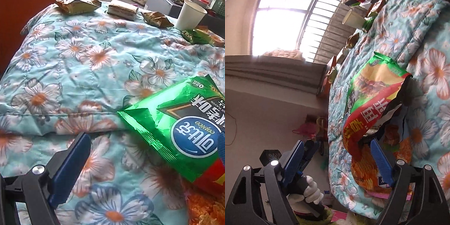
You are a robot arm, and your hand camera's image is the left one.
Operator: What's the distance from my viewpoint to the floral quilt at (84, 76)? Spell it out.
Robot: two hundred fifty-two millimetres
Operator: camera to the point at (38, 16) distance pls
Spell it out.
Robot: four hundred forty-nine millimetres
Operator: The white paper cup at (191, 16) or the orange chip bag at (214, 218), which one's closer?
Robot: the orange chip bag
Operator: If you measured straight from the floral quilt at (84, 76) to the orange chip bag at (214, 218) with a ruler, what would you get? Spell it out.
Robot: two hundred forty-three millimetres
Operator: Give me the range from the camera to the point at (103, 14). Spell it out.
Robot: three hundred eighty millimetres
